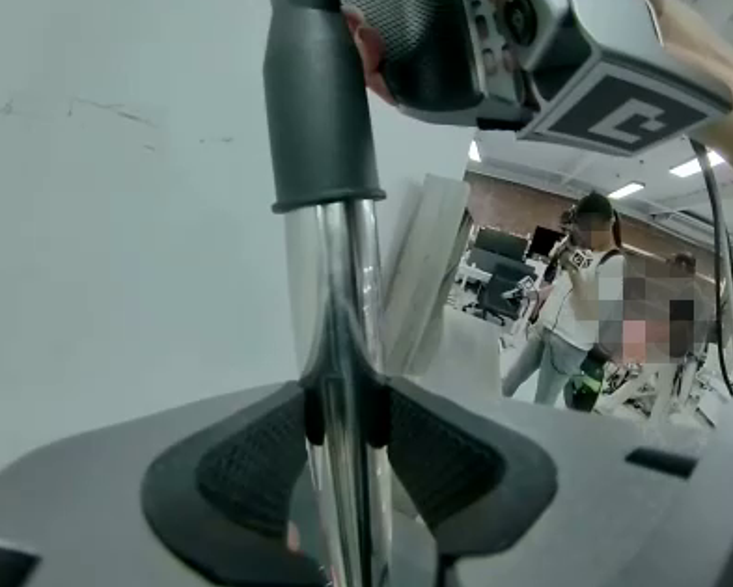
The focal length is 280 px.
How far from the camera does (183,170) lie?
239 mm

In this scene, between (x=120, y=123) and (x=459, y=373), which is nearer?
(x=120, y=123)

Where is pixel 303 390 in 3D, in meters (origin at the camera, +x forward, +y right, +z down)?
(0.099, -0.022, 0.035)

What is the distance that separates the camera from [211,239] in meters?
0.31

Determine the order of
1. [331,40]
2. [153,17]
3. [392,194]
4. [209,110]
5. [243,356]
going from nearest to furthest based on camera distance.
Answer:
[331,40]
[153,17]
[209,110]
[243,356]
[392,194]

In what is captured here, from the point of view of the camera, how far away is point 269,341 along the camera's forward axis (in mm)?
491

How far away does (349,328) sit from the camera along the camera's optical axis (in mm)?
94

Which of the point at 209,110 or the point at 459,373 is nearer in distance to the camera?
the point at 209,110

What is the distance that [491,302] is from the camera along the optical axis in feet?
11.61

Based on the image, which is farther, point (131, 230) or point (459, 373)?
point (459, 373)

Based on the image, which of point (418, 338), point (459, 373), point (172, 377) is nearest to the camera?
point (172, 377)

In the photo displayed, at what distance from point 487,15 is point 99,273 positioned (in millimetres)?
346

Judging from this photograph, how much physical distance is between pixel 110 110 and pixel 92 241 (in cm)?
11.8

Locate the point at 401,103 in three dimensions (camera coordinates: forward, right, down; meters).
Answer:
(0.115, 0.018, -0.090)

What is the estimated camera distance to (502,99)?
9.5 cm

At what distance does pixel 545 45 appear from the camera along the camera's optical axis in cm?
6.3

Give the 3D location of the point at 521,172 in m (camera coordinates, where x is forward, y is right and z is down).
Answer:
(5.503, 3.506, -2.601)

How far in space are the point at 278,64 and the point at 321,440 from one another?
13.8cm

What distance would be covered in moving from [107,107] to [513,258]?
13.101 ft

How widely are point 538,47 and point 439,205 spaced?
74.9 cm

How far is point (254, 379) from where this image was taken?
1.603ft

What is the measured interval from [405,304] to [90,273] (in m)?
0.80

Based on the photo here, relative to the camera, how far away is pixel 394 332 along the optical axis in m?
0.93
